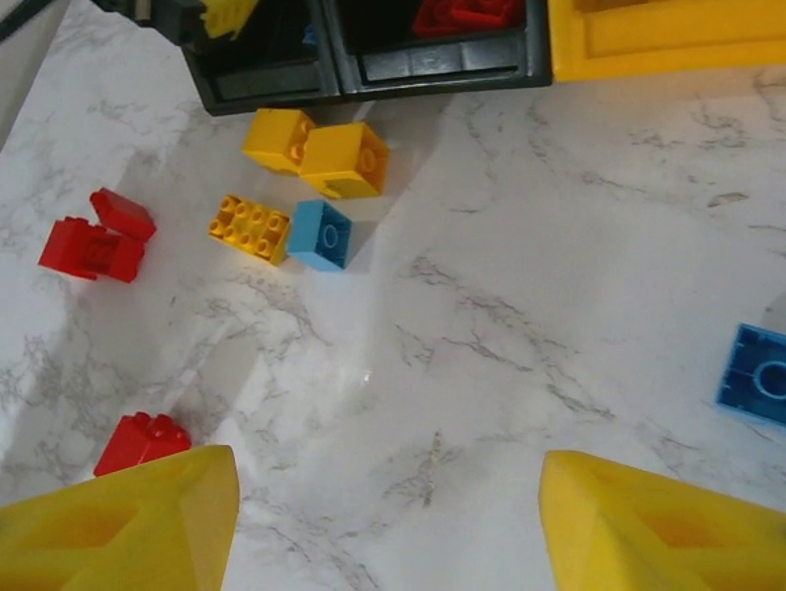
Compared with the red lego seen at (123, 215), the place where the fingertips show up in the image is lower.
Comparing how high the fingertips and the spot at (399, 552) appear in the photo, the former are higher.
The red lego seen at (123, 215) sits 14.1 in from the gripper's fingertips.
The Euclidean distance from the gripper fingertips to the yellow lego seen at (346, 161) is 8.8 in.
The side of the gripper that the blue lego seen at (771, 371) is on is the right.
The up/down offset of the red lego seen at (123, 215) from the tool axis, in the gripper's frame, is 2.1 in down.
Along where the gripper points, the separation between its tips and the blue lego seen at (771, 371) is 3.4 in.
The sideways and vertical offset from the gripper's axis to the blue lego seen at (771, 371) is 5.3 in right and 1.5 in down.
